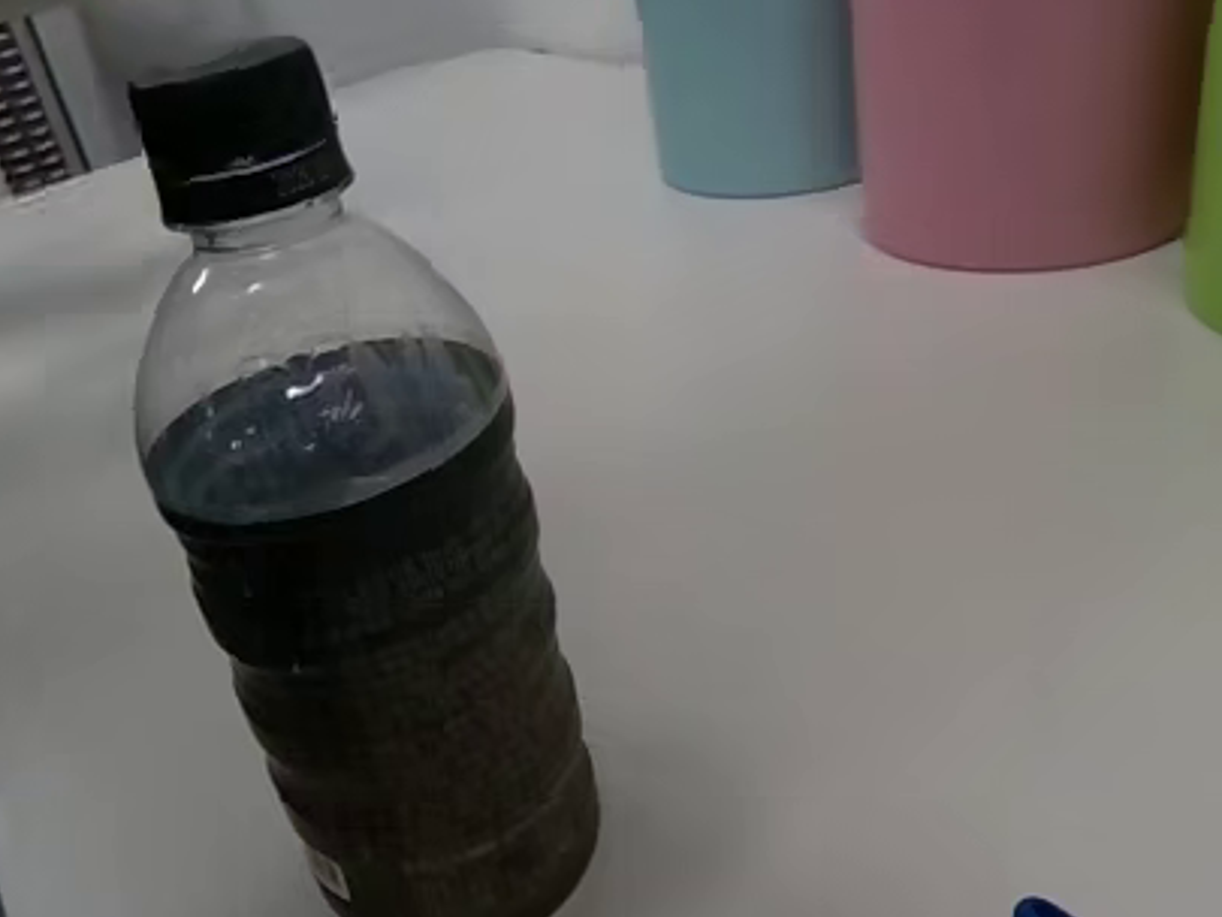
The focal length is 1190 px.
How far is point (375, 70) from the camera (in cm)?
136.4
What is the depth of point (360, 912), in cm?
25.9
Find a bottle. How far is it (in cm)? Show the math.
Position in the image: (336, 466)
Endpoints: (187, 559), (510, 448)
Size in pixels = √((510 - 187)² + (559 - 448)²) = 342 px
Actual size ≈ 6.1 cm
Depth = focal length × actual size / size in pixels = 1190 × 6.1 / 342 = 21.2 cm
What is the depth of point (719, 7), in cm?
58.7
